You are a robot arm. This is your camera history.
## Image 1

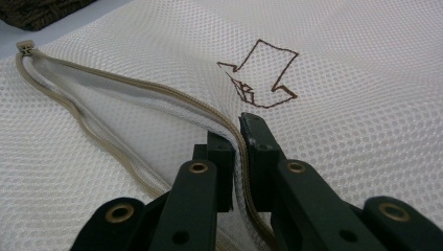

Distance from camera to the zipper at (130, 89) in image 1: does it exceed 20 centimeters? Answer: No
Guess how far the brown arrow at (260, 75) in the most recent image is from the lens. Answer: 16.5 centimeters
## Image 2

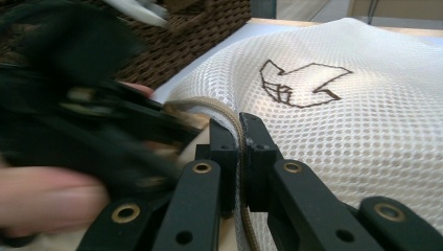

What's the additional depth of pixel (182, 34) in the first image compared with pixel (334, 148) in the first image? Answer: 9.8 centimeters
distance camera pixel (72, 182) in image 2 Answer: 9.6 centimeters
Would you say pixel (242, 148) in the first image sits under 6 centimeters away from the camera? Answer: No
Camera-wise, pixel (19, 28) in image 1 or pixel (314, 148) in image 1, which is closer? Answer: Pixel (314, 148) in image 1
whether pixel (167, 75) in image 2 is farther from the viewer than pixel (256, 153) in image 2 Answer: Yes
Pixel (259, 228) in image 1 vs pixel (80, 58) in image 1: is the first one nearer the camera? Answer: Yes
